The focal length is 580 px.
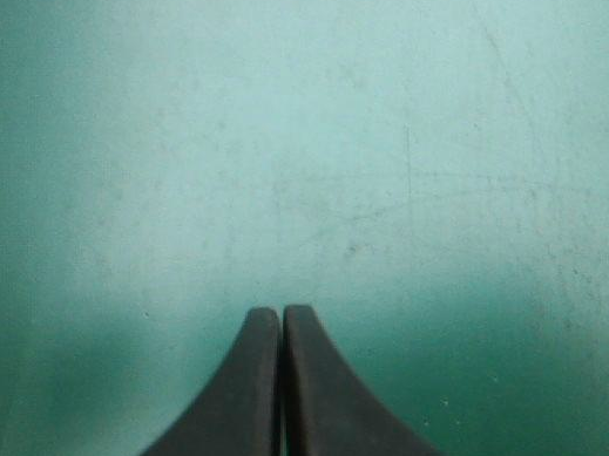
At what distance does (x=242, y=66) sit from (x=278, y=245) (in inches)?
3.17

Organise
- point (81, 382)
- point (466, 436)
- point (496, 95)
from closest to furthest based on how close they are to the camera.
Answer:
point (81, 382) < point (466, 436) < point (496, 95)

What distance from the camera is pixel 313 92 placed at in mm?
264

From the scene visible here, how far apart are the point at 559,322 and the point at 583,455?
0.207 feet

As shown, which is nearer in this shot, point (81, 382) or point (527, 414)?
point (81, 382)

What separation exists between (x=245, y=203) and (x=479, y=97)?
14.3 centimetres

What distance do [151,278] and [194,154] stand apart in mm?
53

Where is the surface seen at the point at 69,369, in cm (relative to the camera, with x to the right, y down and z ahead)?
(-8.3, 5.0, 20.6)

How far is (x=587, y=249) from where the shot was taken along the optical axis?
1.048 ft

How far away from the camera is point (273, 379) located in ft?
0.30

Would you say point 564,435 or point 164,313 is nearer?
point 164,313

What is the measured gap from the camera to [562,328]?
11.96 inches

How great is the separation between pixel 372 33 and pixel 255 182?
0.329 feet

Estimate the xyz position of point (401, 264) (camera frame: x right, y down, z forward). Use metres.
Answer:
(0.045, 0.017, 0.270)

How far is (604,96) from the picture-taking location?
0.34 metres

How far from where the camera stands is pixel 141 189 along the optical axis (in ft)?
0.74

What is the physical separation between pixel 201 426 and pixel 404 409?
0.655ft

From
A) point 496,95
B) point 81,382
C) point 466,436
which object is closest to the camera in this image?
point 81,382

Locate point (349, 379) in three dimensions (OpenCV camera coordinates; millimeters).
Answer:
(7, 23, 90)

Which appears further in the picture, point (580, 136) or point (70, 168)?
point (580, 136)

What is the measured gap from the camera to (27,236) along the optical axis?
20.6 cm

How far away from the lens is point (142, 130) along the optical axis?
228mm

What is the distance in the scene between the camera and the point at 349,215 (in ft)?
0.86
